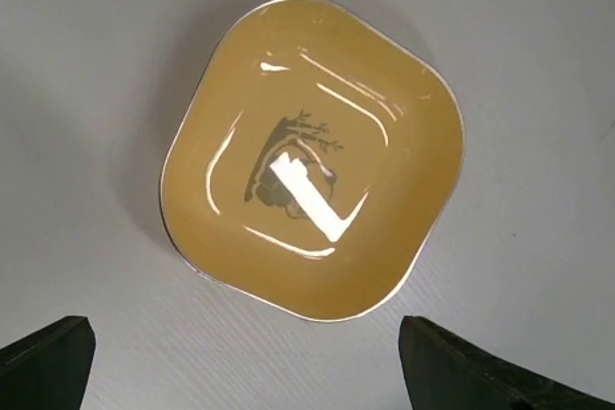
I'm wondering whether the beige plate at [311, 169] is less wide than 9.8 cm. no
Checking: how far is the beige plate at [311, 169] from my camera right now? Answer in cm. 28.7 cm
